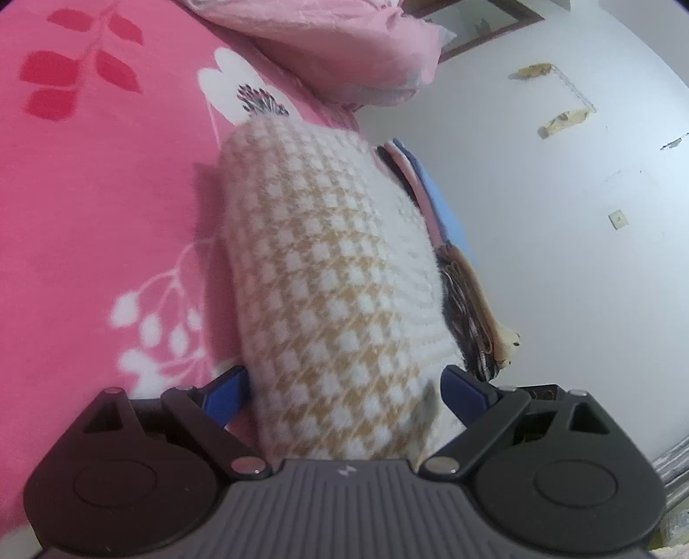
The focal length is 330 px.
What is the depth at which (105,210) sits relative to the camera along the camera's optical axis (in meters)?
0.123

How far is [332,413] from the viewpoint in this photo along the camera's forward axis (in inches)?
4.73

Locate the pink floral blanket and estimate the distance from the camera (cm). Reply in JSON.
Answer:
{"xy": [79, 190], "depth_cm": 11.2}

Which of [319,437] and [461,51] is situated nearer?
[319,437]

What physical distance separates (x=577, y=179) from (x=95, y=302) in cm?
181.1

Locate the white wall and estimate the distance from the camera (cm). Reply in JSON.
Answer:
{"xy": [563, 212], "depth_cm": 131.0}

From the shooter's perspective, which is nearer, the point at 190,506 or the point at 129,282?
the point at 190,506

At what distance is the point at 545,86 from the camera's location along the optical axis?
141.0 cm

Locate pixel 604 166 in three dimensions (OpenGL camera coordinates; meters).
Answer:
(1.333, 0.602, -1.221)

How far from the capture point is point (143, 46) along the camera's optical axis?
0.644 ft

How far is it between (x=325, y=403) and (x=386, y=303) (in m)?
0.053

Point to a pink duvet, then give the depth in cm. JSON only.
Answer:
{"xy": [334, 45], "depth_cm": 42.3}

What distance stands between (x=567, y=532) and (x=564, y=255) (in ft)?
5.265

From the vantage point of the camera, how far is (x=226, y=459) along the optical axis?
0.061 m

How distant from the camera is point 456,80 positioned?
1689 millimetres

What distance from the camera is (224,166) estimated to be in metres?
0.184

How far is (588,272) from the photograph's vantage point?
1.218 meters

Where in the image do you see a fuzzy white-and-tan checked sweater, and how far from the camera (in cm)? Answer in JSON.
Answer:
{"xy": [325, 256], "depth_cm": 14.8}

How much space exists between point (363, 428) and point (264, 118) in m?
0.182

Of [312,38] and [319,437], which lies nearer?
[319,437]

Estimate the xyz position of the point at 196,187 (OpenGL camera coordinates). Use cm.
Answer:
(-9.6, 6.1, -19.3)
